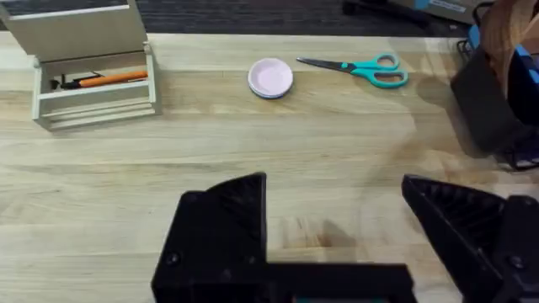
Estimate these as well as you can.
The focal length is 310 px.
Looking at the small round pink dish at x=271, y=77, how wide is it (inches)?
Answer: 3.2in
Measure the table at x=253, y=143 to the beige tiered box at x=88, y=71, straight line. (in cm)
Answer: 32.0cm
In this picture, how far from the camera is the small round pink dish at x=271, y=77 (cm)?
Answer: 56.6cm
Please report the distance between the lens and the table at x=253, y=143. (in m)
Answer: 0.520m
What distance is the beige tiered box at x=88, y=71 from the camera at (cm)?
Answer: 54.3cm
